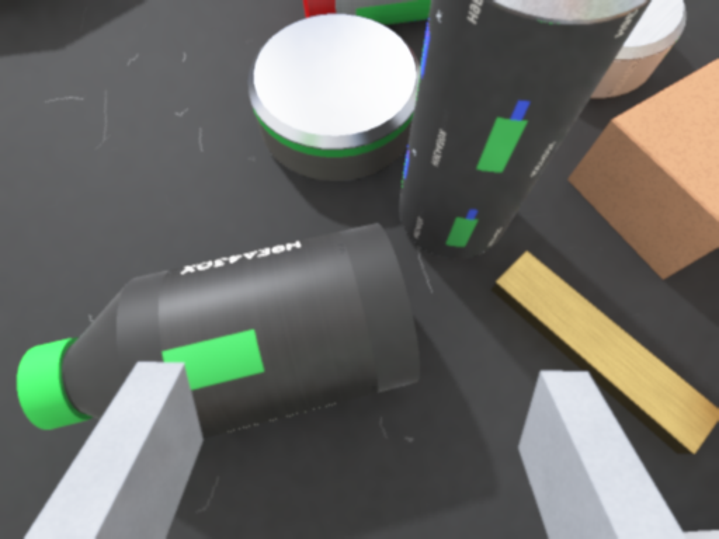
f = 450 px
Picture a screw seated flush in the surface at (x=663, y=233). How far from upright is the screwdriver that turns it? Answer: 90 degrees
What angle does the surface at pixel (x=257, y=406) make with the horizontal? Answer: 63 degrees
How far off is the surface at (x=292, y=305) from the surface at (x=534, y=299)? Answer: 4.4 in
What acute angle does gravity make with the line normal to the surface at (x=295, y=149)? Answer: 90 degrees
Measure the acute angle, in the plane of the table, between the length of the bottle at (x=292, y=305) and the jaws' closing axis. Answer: 16 degrees
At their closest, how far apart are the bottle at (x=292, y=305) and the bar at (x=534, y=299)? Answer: 2.0 in
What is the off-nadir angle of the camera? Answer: 23 degrees
